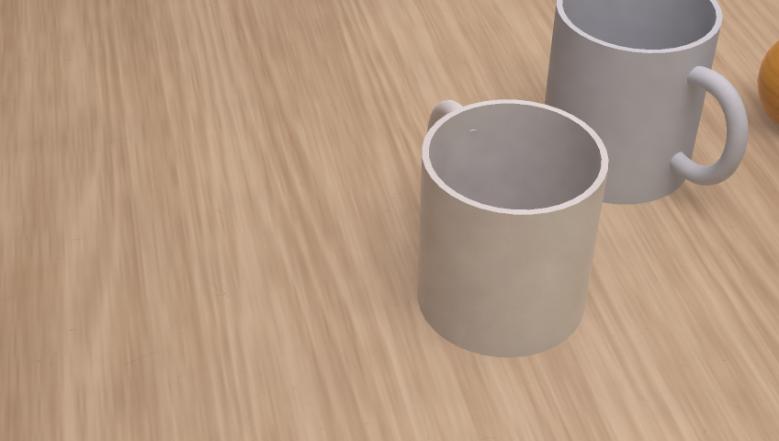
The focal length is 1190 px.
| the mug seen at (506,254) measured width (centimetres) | 7.7 |
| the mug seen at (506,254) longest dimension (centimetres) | 11.7 |
